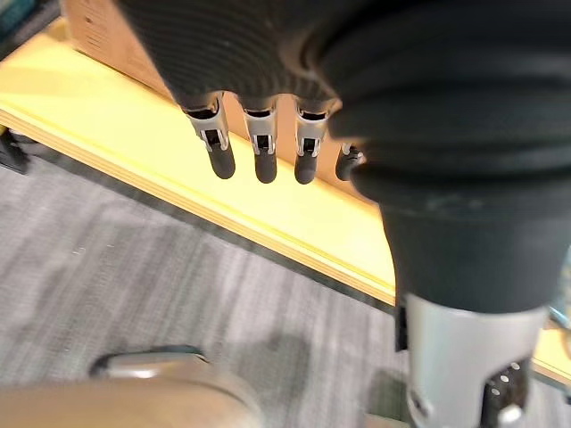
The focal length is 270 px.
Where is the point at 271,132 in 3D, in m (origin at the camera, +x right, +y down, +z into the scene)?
(-0.011, -0.047, 0.139)

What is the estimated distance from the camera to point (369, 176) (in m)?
0.064

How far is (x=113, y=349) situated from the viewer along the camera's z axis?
0.421 meters

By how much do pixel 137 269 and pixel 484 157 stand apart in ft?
1.727

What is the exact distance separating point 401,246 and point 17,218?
0.576 meters

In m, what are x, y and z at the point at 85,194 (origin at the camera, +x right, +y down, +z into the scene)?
(-0.361, -0.050, 0.468)

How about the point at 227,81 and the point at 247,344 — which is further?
the point at 247,344

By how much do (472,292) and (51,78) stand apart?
1.720ft

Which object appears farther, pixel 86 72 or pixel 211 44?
pixel 86 72

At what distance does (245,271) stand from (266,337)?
0.445 ft

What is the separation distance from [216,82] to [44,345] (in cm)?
50.3

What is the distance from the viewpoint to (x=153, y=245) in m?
0.491

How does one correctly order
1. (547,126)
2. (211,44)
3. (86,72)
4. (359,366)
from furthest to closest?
(359,366)
(86,72)
(211,44)
(547,126)

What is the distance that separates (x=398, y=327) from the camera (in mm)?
67

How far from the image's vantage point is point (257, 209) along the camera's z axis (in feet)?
1.421

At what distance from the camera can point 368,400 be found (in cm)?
59.5

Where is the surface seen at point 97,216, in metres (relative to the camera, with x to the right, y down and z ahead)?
(-0.337, -0.013, 0.465)

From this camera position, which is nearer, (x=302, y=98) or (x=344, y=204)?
(x=302, y=98)

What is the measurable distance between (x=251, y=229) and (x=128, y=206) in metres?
0.244

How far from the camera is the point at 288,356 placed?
543 millimetres

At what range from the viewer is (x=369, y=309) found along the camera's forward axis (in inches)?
26.51

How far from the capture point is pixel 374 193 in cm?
6.3

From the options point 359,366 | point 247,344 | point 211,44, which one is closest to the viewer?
point 211,44
